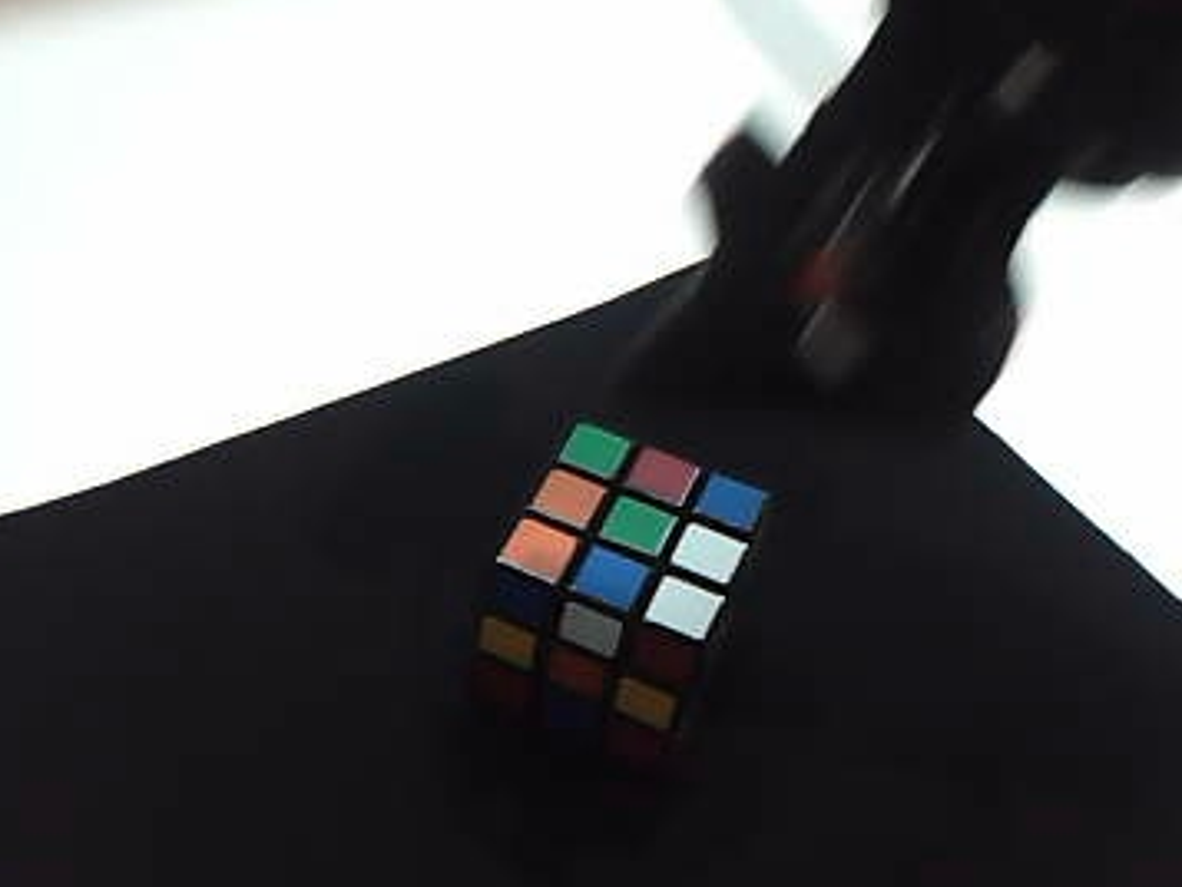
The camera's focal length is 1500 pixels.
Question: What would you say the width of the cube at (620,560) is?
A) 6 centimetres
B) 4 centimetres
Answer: A)

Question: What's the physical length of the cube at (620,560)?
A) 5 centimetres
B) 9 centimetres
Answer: B)

